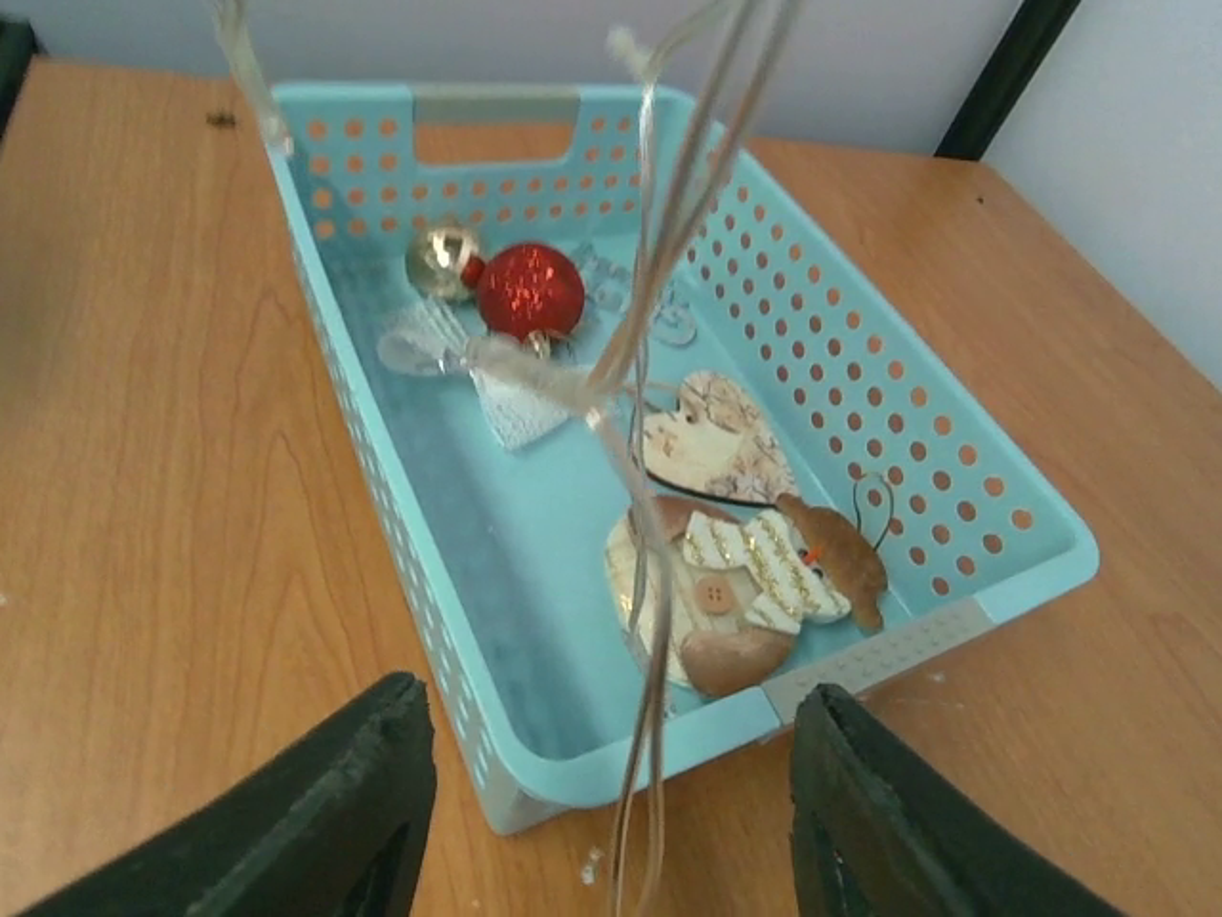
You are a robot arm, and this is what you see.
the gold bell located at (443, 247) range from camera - 34.1 centimeters.
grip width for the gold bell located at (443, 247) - 2.9 centimeters.
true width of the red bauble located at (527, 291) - 4.6 centimeters.
